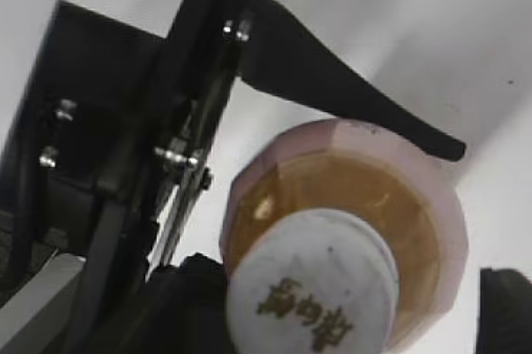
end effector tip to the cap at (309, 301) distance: 0.9 cm
